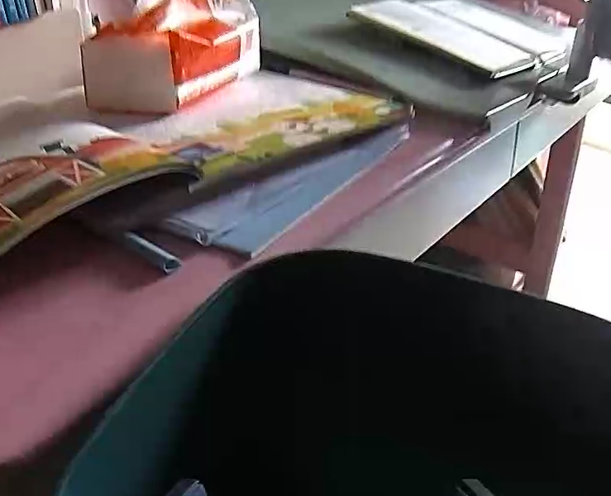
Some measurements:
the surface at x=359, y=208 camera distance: 0.37m
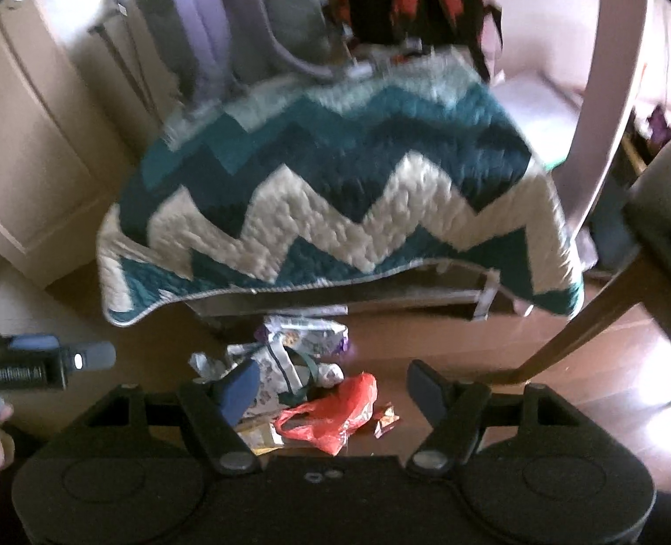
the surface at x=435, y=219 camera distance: 0.36m
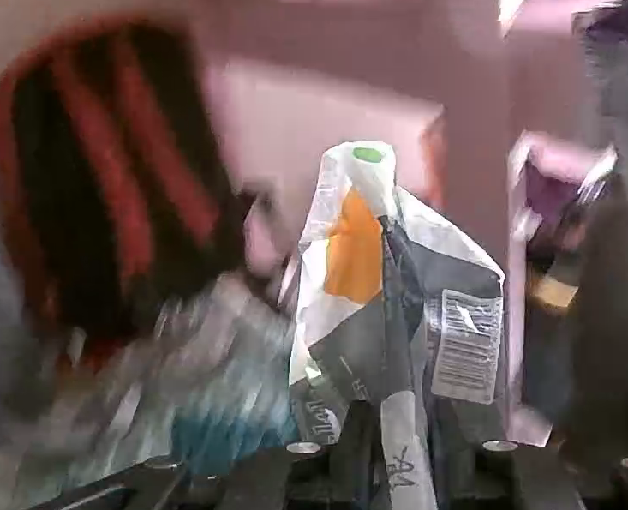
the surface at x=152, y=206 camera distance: 0.71m
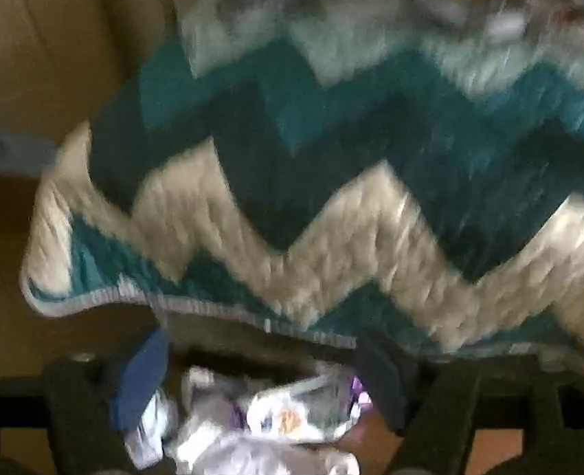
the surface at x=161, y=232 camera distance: 0.41m
